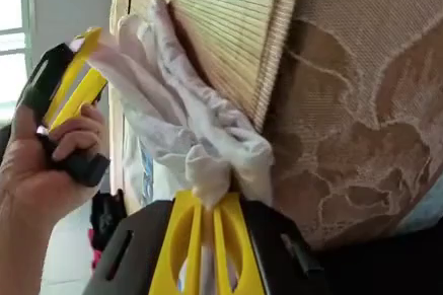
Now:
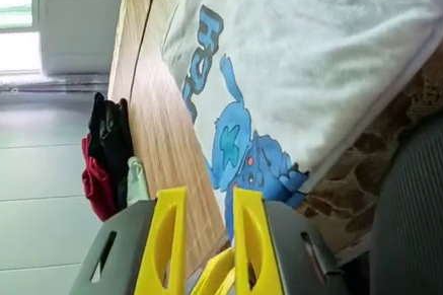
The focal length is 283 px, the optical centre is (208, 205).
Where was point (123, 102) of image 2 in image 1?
[119, 193]
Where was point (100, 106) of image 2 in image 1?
[98, 202]
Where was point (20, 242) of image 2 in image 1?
out of view
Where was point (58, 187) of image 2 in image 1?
[72, 273]
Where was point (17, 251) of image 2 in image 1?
out of view
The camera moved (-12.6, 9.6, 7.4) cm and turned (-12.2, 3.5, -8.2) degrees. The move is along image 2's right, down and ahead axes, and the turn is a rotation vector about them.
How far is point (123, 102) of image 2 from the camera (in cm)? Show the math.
In image 1: (119, 193)
Lens distortion: too large to triangulate
Depth: about 144.0 cm
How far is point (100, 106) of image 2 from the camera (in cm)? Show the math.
In image 1: (98, 202)
Lens distortion: too large to triangulate
Depth: about 136.0 cm
